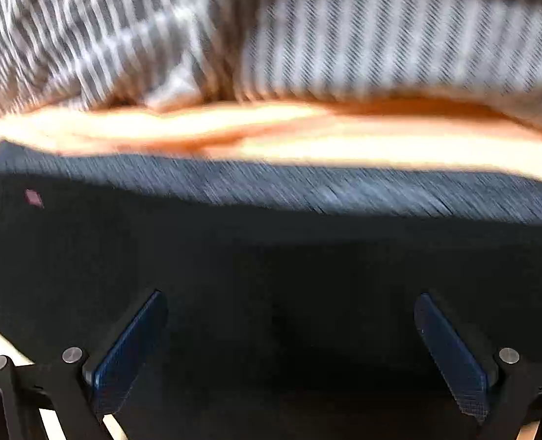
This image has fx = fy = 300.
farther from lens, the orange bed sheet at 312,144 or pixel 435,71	orange bed sheet at 312,144
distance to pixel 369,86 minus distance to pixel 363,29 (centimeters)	3.9
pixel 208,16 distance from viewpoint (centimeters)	16.5
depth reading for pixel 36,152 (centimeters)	24.5
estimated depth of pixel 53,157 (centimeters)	24.1
